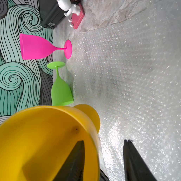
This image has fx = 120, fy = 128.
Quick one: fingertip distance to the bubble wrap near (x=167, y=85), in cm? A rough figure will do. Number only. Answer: 17
